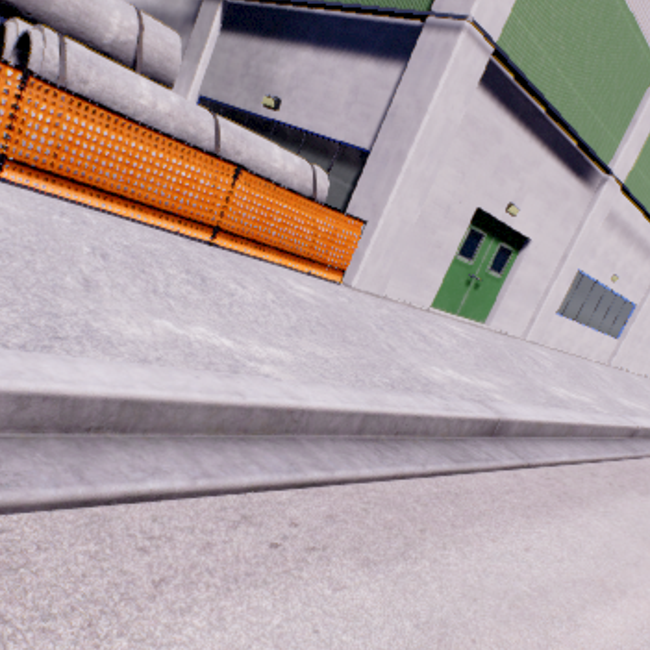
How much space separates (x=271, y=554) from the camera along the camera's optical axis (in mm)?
2370

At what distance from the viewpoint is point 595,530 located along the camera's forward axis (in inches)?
167

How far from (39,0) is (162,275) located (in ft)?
32.8

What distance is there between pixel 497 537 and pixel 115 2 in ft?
49.4

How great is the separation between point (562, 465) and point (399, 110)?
776 centimetres

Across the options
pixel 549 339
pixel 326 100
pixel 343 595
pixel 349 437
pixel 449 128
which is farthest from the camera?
pixel 549 339

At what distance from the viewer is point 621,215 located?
18255mm

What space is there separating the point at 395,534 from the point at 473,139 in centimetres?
1072

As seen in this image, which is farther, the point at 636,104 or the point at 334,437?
the point at 636,104

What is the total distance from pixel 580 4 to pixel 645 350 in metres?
17.7

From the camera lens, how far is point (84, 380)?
2.52 meters

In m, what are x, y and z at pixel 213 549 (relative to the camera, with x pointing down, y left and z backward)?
(0.87, 0.42, -2.25)

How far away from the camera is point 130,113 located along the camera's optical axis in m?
8.78

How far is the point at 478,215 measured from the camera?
1372 centimetres

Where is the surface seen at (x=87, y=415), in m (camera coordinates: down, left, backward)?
(0.39, 1.00, -2.51)

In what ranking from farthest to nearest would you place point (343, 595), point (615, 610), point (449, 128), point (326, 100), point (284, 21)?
point (284, 21) → point (326, 100) → point (449, 128) → point (615, 610) → point (343, 595)

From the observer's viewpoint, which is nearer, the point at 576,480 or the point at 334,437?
the point at 334,437

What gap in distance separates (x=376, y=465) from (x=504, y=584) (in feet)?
3.20

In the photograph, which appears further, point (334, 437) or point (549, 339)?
point (549, 339)

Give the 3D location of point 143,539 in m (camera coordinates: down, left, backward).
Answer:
(0.79, 0.66, -2.15)

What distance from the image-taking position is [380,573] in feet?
8.40

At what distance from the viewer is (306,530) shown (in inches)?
104

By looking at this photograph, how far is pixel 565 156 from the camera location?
14.7m
